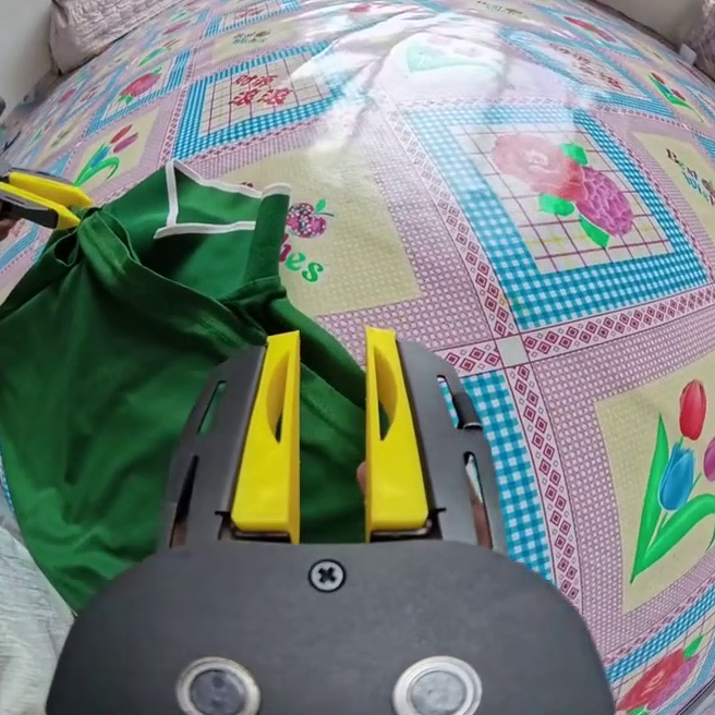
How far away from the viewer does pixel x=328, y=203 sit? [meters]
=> Around 0.222 m.
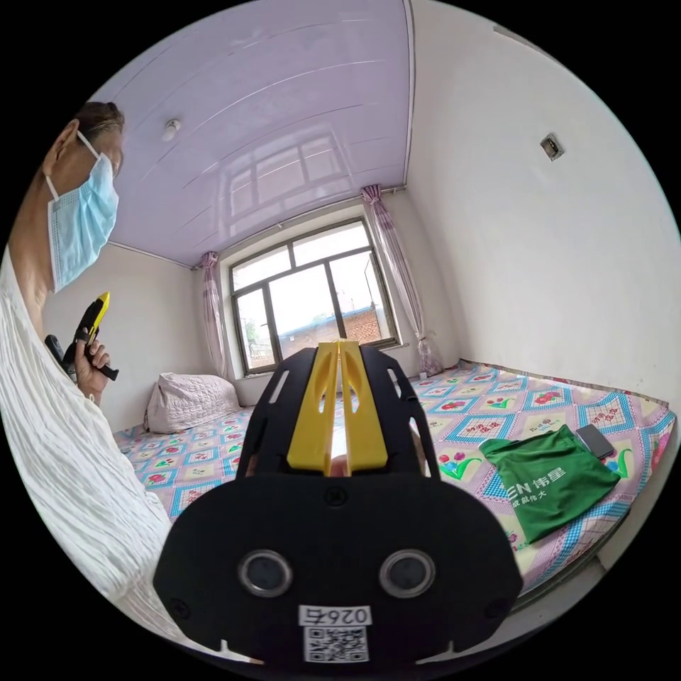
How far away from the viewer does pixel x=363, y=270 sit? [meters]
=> Around 2.505 m.
